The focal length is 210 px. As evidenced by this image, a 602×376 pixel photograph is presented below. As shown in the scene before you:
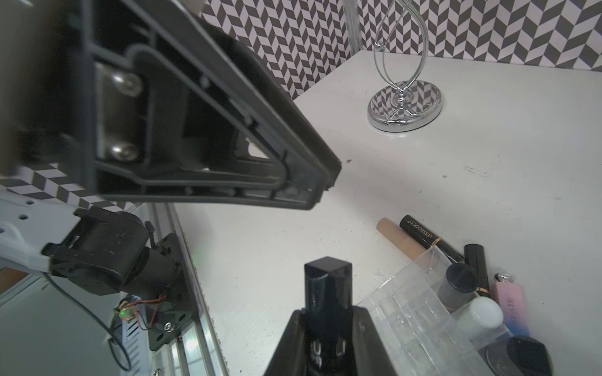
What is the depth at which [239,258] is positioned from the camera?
345 millimetres

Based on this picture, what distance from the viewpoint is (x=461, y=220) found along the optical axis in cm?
28.0

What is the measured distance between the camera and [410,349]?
0.216m

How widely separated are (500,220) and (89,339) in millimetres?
631

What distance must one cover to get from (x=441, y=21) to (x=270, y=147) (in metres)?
0.615

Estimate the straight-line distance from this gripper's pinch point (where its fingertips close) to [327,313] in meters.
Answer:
0.023

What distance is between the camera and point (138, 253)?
0.294 m

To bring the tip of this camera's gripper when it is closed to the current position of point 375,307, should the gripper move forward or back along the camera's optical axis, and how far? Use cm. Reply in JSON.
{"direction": "forward", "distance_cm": 14.8}

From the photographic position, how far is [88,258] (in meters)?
0.251

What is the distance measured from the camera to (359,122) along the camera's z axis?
0.471 meters

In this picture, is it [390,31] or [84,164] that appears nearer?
[84,164]

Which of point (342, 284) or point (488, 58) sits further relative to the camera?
point (488, 58)

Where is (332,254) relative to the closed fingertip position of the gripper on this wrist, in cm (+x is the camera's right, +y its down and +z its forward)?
(2.1, 2.6, 20.7)

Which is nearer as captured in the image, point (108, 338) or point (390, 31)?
point (108, 338)

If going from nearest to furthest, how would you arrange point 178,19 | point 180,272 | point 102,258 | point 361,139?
point 178,19, point 102,258, point 180,272, point 361,139

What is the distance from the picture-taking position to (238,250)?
1.163ft

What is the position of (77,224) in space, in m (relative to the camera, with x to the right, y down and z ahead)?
(-0.296, 0.031, 0.258)

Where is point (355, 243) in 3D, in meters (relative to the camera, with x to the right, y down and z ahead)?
(0.054, 0.063, 0.302)

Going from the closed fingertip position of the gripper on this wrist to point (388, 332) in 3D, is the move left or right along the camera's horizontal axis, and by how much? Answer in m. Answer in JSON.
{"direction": "right", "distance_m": 0.076}

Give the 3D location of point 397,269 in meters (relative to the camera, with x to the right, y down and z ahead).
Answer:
(0.101, 0.085, 0.267)

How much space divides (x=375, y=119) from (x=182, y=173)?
1.387 feet

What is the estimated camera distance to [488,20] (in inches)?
16.47

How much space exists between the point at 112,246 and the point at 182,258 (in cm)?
11.4

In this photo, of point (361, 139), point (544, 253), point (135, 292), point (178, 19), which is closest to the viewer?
point (178, 19)

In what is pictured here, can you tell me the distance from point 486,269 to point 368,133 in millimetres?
301

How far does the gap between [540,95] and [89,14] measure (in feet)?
1.864

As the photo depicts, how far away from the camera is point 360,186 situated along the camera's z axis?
362 mm
